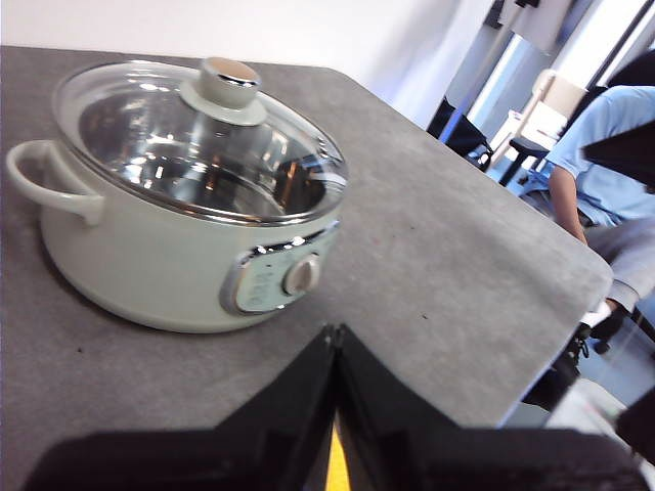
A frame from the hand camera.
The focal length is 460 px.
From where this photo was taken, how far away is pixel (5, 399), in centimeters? About 30 cm.
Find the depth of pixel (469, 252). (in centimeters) About 69 cm.
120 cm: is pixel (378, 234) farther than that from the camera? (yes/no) No.
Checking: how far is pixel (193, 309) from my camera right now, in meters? About 0.35 m.
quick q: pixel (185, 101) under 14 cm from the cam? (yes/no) No.
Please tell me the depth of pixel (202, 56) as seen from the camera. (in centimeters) About 86 cm.
